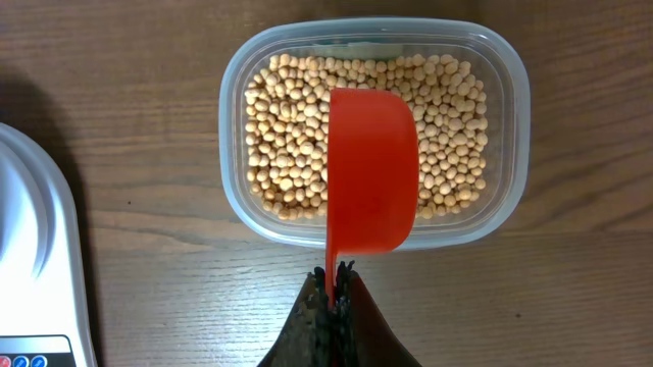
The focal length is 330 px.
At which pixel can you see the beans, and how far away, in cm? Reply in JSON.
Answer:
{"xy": [286, 133], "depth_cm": 19.3}

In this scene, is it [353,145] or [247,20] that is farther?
[247,20]

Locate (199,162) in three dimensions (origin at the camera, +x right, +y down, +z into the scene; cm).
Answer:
(-9.3, -1.4, 24.8)

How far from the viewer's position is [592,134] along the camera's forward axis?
0.24 m

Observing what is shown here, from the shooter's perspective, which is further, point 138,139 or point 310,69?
point 138,139

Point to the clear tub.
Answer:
(510,121)

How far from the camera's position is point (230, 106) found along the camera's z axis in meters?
0.17

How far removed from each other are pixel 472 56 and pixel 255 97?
120 mm

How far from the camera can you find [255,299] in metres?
0.26

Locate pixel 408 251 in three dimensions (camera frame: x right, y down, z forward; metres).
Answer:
(0.064, 0.052, 0.249)

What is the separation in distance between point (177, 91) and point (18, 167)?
0.370 feet

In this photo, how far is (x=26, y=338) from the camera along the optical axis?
0.24m

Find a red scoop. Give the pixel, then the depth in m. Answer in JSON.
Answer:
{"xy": [372, 174], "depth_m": 0.090}

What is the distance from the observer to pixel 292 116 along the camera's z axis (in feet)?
0.63

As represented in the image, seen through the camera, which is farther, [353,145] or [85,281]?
[85,281]

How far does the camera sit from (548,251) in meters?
0.25

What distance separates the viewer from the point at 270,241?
0.25 m

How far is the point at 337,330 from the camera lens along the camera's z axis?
6.9 cm

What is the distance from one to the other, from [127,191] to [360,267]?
0.19 metres

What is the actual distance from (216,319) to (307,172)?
0.15 m
